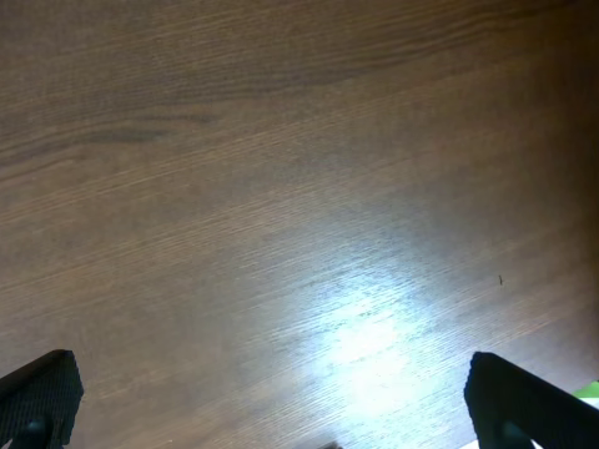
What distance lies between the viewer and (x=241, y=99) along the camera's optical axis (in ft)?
1.013

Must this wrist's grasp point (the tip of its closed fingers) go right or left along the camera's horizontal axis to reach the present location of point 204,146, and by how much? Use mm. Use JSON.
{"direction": "left", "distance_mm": 66}

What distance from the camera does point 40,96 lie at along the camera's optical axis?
0.880 ft

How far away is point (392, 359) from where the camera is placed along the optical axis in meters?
0.383

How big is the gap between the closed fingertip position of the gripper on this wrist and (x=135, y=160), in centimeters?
24.3

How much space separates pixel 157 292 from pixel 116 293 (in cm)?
3.1

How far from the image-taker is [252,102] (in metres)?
0.312

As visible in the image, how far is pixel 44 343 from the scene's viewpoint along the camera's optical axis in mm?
292

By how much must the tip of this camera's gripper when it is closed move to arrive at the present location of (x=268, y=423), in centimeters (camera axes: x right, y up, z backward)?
(-2.0, -14.2, -26.2)

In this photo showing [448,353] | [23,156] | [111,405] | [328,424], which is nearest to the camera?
[23,156]

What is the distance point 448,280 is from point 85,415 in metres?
0.334

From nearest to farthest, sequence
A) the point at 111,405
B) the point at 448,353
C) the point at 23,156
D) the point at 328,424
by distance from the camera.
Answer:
the point at 23,156 → the point at 111,405 → the point at 328,424 → the point at 448,353

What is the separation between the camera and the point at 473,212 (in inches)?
15.19

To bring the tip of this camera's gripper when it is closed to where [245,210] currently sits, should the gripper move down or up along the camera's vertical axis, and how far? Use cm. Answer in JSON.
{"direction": "up", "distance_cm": 4.6}

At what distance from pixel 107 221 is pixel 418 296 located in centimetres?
27.6

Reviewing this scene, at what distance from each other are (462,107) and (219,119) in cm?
21.4

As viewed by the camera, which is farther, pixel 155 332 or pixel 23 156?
pixel 155 332

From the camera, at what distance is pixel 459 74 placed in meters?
0.361

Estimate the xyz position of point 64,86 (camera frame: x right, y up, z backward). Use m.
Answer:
(-0.166, 0.097, -0.272)

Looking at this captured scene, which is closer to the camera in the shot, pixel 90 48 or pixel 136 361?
pixel 90 48

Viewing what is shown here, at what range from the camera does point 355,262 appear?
1.172 feet

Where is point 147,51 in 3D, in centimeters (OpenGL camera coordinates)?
(-11.0, 12.5, -28.4)

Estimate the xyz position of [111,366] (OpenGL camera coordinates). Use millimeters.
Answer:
(-149, -112, -309)

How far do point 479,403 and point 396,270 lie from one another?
0.926ft

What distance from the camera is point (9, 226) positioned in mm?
274

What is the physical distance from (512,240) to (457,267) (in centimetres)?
6.4

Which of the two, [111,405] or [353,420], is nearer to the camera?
[111,405]
